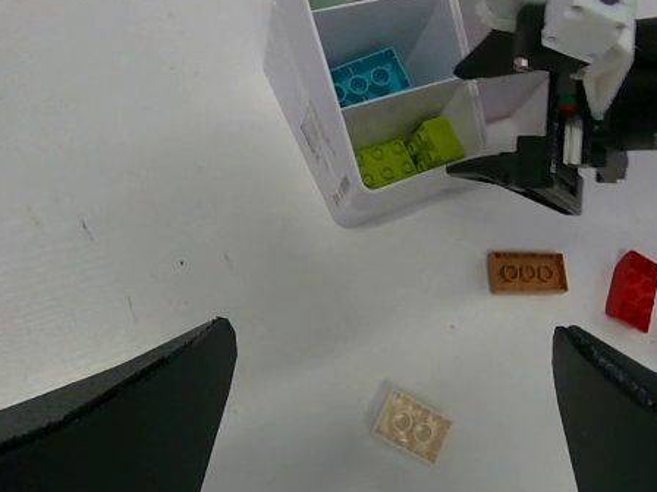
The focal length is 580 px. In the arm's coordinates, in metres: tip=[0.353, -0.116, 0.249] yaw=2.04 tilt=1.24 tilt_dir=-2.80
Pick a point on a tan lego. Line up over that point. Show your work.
Tan lego: at (408, 423)
Going straight down, the gripper lands at: (278, 409)
Offset right in the image ≈ 0.080 m
Offset up in the image ≈ -0.007 m
Image right, in the arm's axes = (cos(yaw), sin(yaw)) = (cos(2.04), sin(2.04)) = (-0.452, 0.892)
Image up, in the arm's axes = (-sin(yaw), cos(yaw)) = (-0.892, -0.452)
Move = offset right × image right + offset up × image up = 0.080 × (-0.452, 0.892) + (-0.007) × (-0.892, -0.452) = (-0.030, 0.075) m
Goal = tip + move = (0.353, -0.116) + (-0.030, 0.075) = (0.323, -0.041) m
Length of the move = √((-0.030)² + 0.075²) = 0.081 m
Lined up before moving (within 0.02 m)? 0.081 ≥ 0.02, so no
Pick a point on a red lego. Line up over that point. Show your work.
Red lego: at (632, 290)
Going straight down, the gripper lands at: (278, 409)
Offset right in the image ≈ 0.272 m
Offset up in the image ≈ 0.104 m
Image right, in the arm's axes = (cos(yaw), sin(yaw)) = (cos(2.04), sin(2.04)) = (-0.452, 0.892)
Image up, in the arm's axes = (-sin(yaw), cos(yaw)) = (-0.892, -0.452)
Move = offset right × image right + offset up × image up = 0.272 × (-0.452, 0.892) + 0.104 × (-0.892, -0.452) = (-0.216, 0.196) m
Goal = tip + move = (0.353, -0.116) + (-0.216, 0.196) = (0.137, 0.080) m
Length of the move = √((-0.216)² + 0.196²) = 0.292 m
Lined up before moving (within 0.02 m)? 0.292 ≥ 0.02, so no
